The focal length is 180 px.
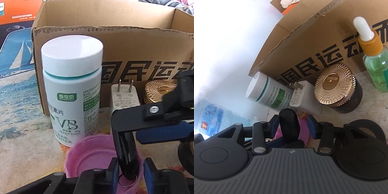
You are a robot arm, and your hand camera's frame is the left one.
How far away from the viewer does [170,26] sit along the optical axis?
0.414 m

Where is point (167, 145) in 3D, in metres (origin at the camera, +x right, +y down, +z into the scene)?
(0.085, 0.058, 0.200)

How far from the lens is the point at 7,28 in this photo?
119.1 centimetres

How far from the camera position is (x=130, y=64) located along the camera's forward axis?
20.9cm

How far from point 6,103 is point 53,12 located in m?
0.205

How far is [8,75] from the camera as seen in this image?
12.24 inches

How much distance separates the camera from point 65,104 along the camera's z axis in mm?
153

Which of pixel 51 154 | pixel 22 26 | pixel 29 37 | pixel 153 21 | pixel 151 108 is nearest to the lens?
pixel 151 108

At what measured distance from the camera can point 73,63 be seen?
132mm

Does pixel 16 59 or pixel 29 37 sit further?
pixel 29 37

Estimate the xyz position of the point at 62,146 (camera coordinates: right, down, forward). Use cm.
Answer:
(-4.1, 5.4, 19.8)

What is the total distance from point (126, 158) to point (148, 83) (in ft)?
0.368

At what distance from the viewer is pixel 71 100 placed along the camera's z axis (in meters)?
0.151

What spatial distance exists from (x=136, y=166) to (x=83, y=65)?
0.314 feet

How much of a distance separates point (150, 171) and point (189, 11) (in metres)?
0.858

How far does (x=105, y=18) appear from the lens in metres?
0.374

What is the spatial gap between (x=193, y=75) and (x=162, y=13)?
1.224 ft

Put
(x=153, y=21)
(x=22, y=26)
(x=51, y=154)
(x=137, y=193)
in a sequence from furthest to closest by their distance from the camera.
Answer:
1. (x=22, y=26)
2. (x=153, y=21)
3. (x=51, y=154)
4. (x=137, y=193)

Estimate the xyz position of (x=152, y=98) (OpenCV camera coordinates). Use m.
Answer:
(0.063, 0.001, 0.200)

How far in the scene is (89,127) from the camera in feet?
0.585

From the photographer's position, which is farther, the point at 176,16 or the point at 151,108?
the point at 176,16

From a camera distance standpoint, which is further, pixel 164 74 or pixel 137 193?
pixel 164 74

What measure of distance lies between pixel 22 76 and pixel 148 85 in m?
0.221
